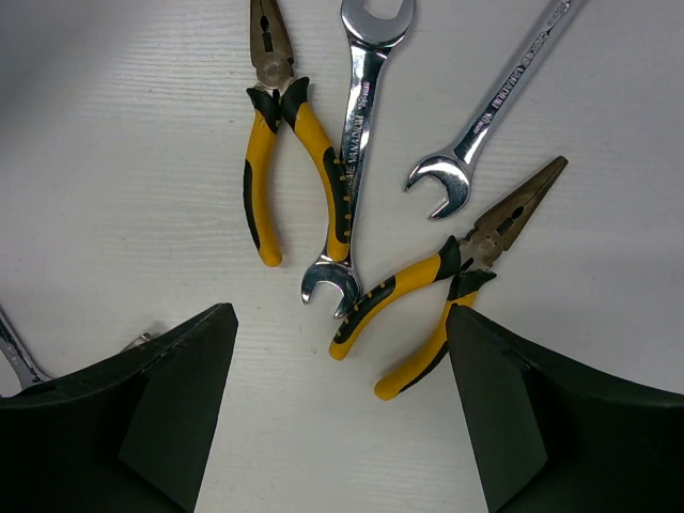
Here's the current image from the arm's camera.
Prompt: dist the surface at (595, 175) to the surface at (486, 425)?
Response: about 17.3 centimetres

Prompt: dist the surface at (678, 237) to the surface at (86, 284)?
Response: about 34.2 centimetres

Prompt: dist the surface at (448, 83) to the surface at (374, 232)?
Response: about 8.7 centimetres

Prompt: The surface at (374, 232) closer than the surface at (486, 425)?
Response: no

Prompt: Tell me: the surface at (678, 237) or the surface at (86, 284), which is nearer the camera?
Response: the surface at (678, 237)

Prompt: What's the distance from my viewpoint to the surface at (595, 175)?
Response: about 22.1 centimetres

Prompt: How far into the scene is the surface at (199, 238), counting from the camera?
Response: about 24.6 centimetres

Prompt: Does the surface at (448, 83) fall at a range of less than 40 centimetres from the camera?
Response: yes

